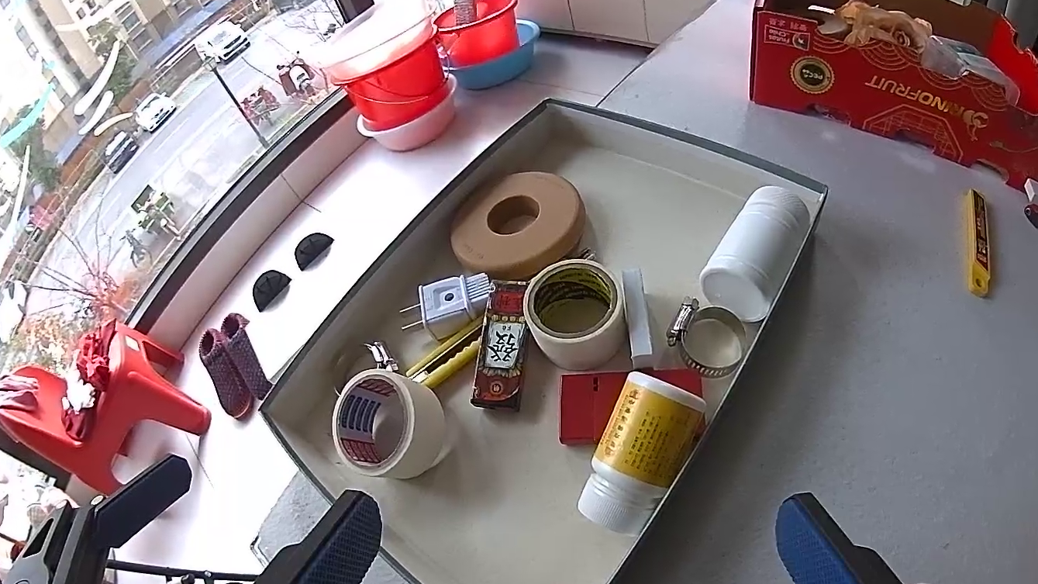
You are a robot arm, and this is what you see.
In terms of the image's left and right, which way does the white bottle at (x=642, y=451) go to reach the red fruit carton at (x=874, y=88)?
right
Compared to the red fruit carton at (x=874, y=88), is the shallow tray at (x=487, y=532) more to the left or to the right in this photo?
left
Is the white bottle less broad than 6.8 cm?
yes
